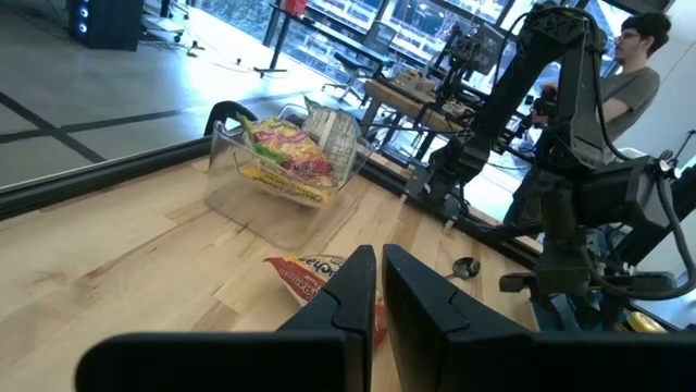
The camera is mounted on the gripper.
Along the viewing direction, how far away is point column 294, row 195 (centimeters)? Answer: 47.1 cm
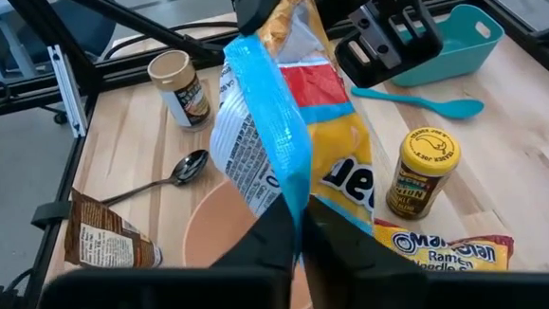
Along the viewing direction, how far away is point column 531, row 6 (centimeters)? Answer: 193.5 cm
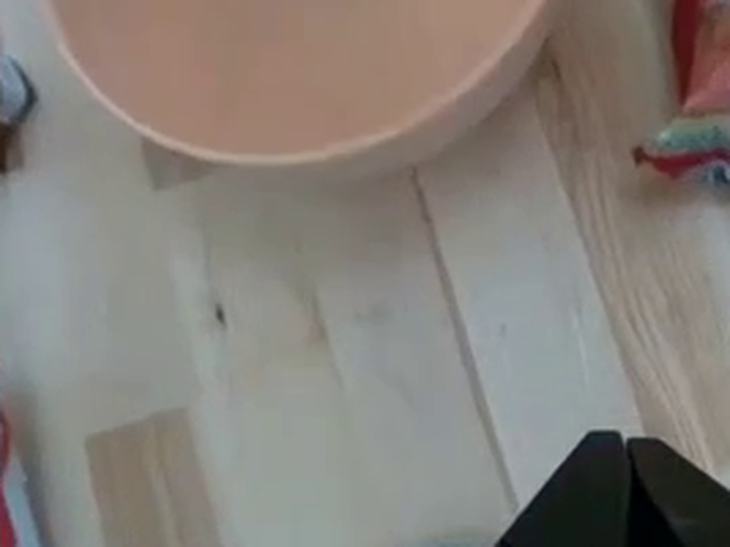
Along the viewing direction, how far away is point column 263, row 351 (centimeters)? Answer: 30.2 cm
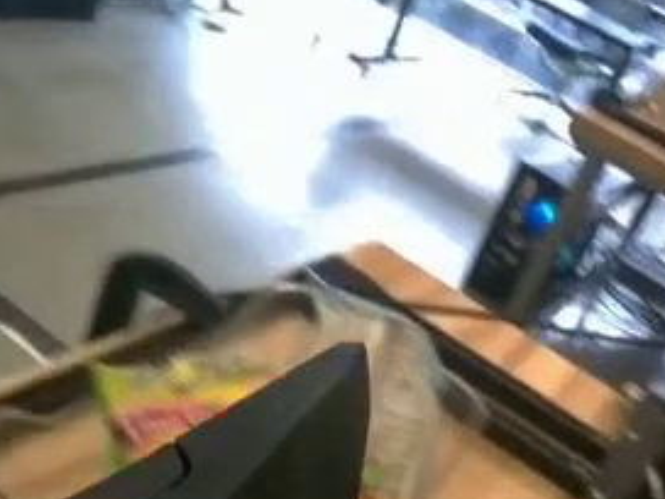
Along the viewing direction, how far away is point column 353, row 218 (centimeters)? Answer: 296.0 cm
